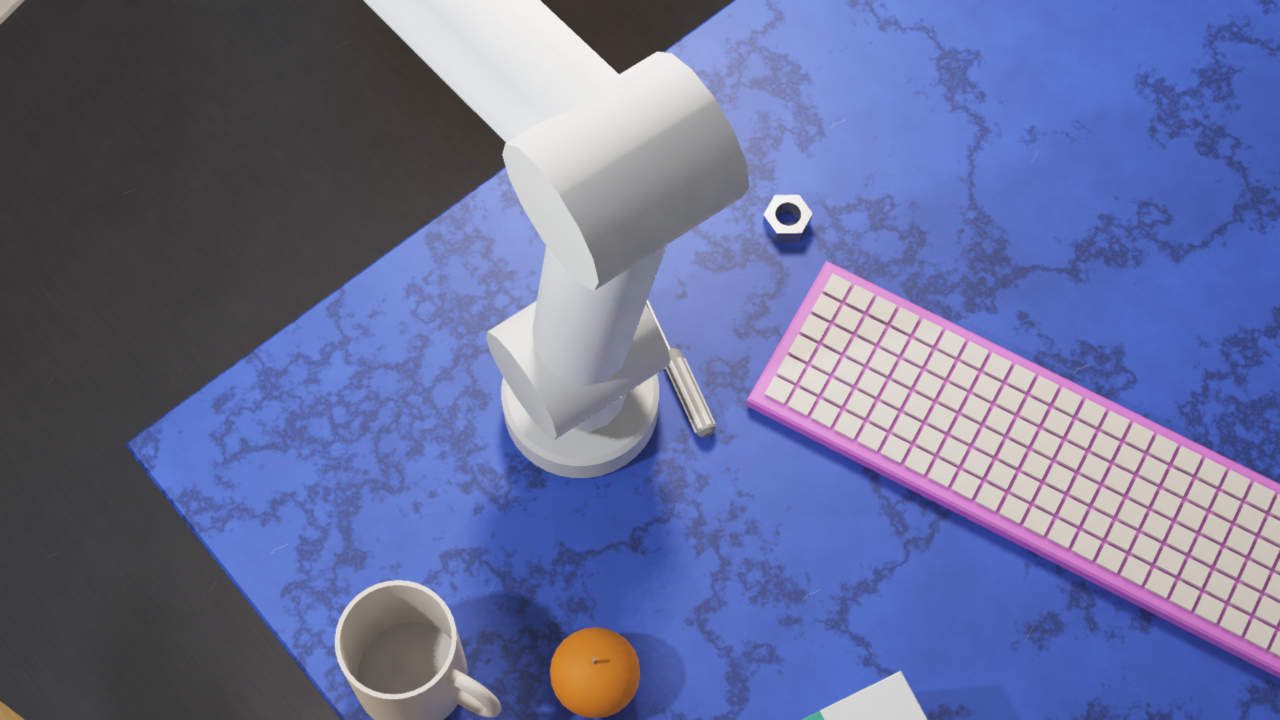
Query: Can you tell how far pixel (390, 309) is from the camera? (Unit: metres) Leave out the unit.
Result: 1.51
Query: What depth does the camera see the keyboard at (1034, 460) at? (Unit: metres) Leave out the unit.
Result: 1.45
Query: Depth of the nut at (792, 207) from the viewer? (Unit: metres) Leave out the unit.
Result: 1.53
Query: From this vantage point, how far off is the mug at (407, 655)? (Unit: metres) Leave out the unit.
Result: 1.40
Query: Is the camera closer to the screwdriver at (688, 389) than to pixel (588, 28)? Return a boolean.
Result: True
